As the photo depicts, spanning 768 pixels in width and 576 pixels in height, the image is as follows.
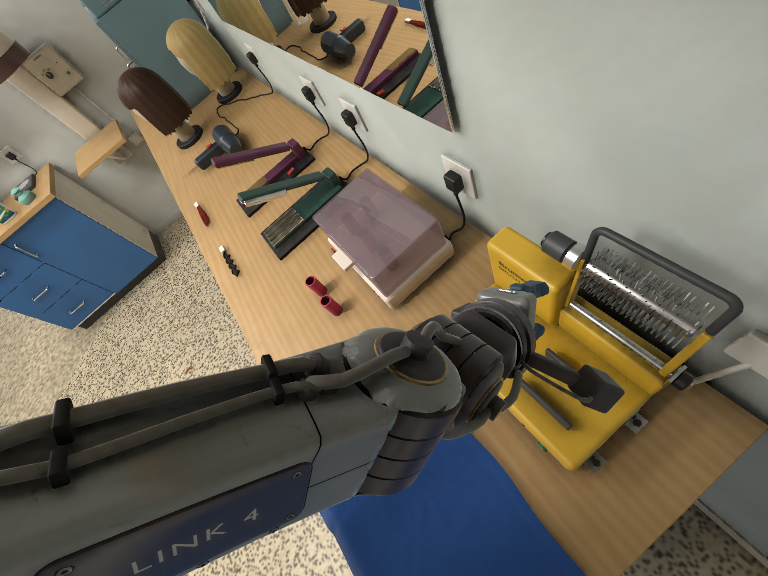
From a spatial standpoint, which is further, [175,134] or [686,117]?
[175,134]

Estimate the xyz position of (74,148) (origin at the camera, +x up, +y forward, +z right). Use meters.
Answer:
(0.913, 2.274, -2.026)

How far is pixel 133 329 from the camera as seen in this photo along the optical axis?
95.98 inches

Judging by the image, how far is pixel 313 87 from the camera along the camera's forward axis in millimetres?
1053

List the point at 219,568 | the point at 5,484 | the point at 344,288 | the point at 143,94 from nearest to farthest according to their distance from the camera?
1. the point at 5,484
2. the point at 344,288
3. the point at 143,94
4. the point at 219,568

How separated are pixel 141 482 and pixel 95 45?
2948mm

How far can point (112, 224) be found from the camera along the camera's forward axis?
2367 mm

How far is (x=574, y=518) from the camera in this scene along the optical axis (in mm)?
524

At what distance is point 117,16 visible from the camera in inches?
56.36

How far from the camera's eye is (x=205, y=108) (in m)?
1.714

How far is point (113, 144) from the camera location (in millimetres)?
2055

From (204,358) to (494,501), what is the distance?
194.8cm

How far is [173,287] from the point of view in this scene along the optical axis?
2.488 m

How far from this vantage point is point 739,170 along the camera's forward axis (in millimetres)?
295

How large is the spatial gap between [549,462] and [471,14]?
644 millimetres

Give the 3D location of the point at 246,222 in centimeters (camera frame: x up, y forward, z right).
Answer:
(22.0, 116.5, -46.1)

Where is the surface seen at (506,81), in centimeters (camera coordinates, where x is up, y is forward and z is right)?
(25.6, 43.1, 15.2)

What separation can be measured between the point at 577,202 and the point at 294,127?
1149 mm

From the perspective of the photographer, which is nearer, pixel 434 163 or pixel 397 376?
pixel 397 376

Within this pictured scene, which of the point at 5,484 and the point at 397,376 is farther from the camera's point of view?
the point at 397,376

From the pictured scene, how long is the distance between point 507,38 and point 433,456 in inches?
24.90

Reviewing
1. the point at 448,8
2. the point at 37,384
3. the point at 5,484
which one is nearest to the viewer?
the point at 5,484

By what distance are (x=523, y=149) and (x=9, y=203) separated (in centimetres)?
303.7
